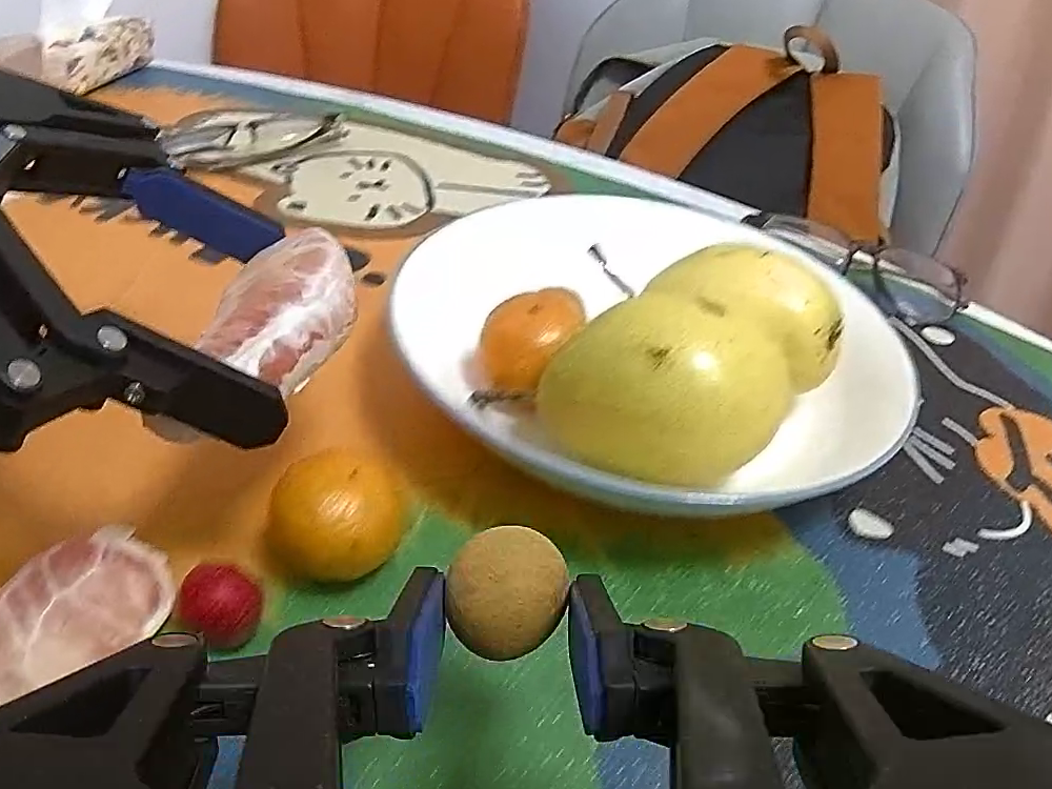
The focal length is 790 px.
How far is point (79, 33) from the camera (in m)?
0.597
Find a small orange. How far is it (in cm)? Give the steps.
Pixel: (334, 510)
Endpoints: (268, 515), (407, 515)
Apparent size = 407 − 268 = 139 px
Physical size ≈ 4.0 cm
Depth = focal length × physical size / apparent size = 790 × 4.0 / 139 = 22.7 cm
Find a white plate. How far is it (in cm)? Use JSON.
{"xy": [843, 429], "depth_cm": 27.0}
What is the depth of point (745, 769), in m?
0.065
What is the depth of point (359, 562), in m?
0.212
